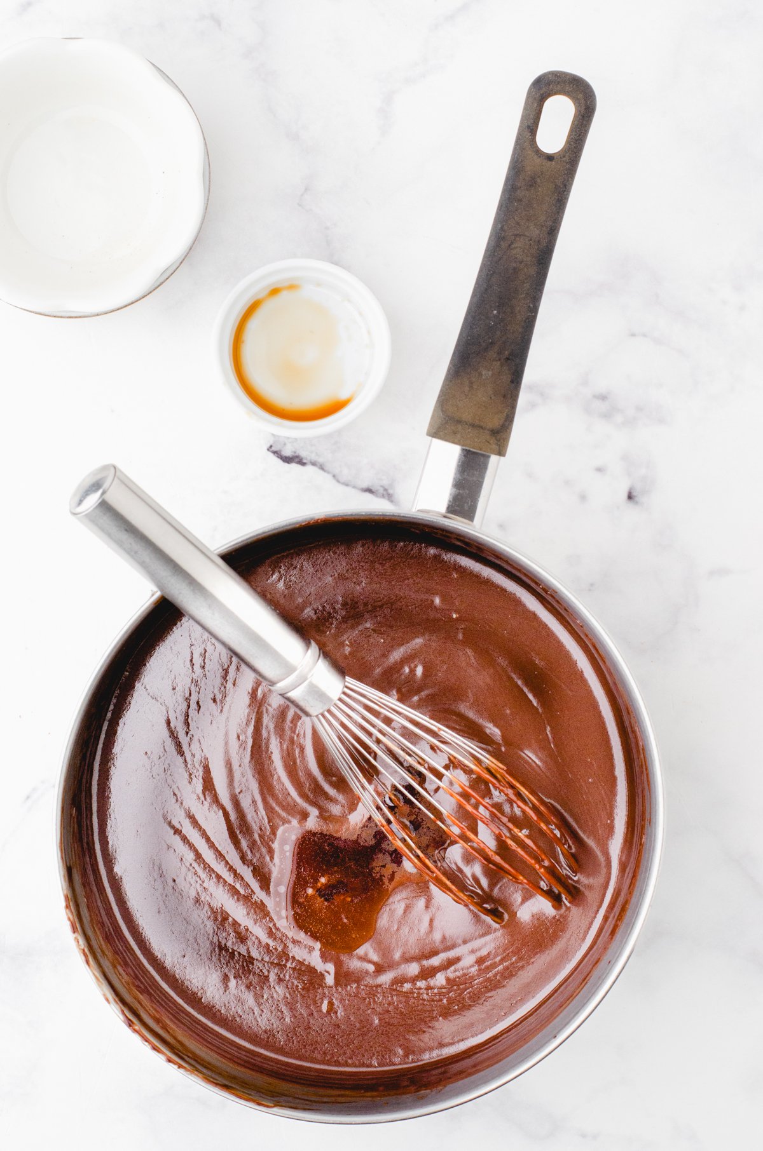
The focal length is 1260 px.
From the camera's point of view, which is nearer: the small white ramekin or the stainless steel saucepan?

The stainless steel saucepan.

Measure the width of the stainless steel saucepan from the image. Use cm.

Approximately 16.3 cm.

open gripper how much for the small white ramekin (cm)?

Approximately 6.4 cm.

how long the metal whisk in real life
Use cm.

Approximately 21.0 cm.

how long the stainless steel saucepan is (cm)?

Approximately 35.7 cm.

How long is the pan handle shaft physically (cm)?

Approximately 12.7 cm.

